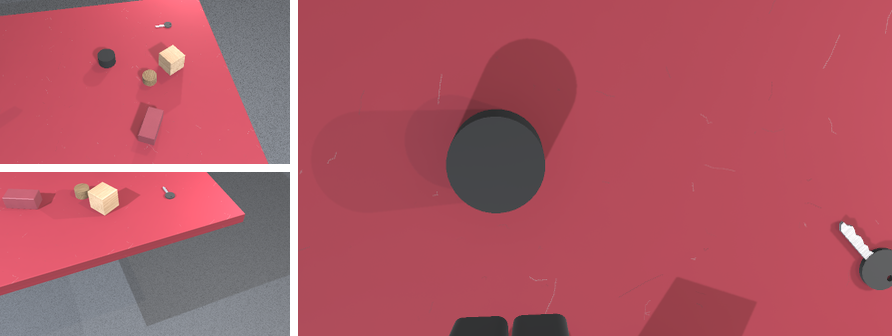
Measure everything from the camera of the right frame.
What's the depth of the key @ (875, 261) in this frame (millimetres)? 411 millimetres
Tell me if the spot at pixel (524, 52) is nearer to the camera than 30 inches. yes
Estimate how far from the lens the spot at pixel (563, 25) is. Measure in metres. 0.364 metres
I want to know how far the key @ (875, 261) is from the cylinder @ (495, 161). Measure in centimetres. 23.5 centimetres
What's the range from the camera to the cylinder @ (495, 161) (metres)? 0.346 metres
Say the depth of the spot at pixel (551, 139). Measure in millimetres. 376 millimetres
